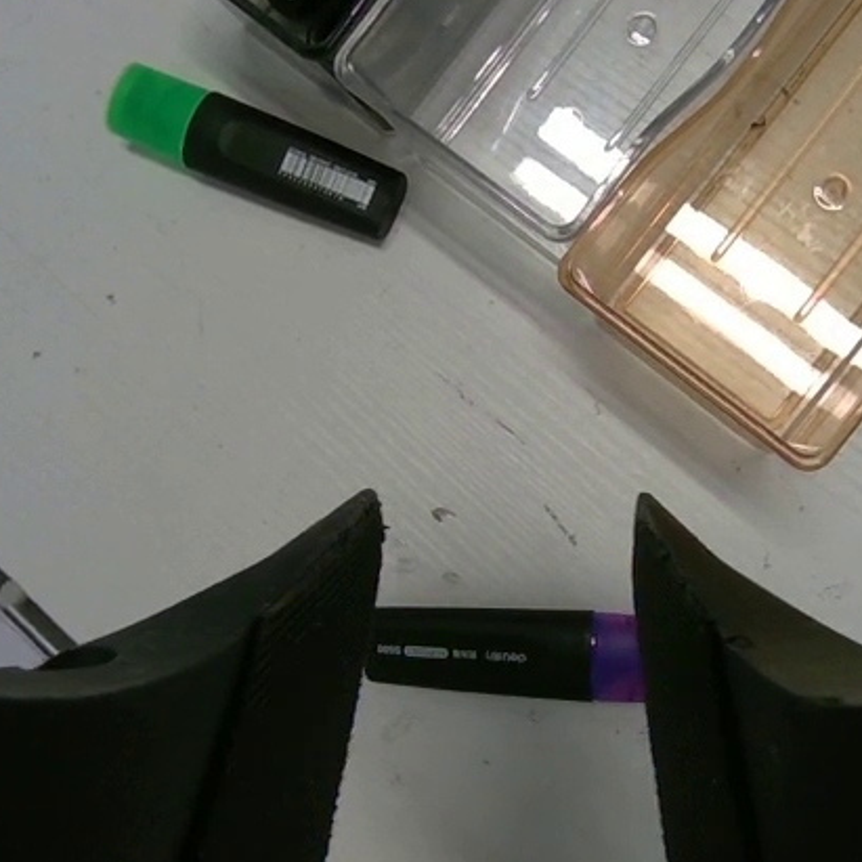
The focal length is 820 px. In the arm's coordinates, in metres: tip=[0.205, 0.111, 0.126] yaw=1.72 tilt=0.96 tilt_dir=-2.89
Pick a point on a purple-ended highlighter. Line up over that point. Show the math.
Purple-ended highlighter: pixel (519, 653)
Where the gripper would land: (570, 495)
Error right in the image ≈ -0.014 m
Error up in the image ≈ -0.047 m
Image right, in the arm's axes = (cos(yaw), sin(yaw)) = (cos(1.72), sin(1.72)) = (-0.149, 0.989)
Image up, in the arm's axes = (-sin(yaw), cos(yaw)) = (-0.989, -0.149)
Move = error right * image right + error up * image up = -0.014 * (-0.149, 0.989) + (-0.047) * (-0.989, -0.149) = (0.049, -0.007) m
New position = tip + move = (0.205, 0.111) + (0.049, -0.007) = (0.254, 0.104) m
Distance to move = sqrt(0.049^2 + (-0.007)^2) = 0.049 m
Lined up before moving (within 0.02 m)? 0.049 >= 0.02, so no
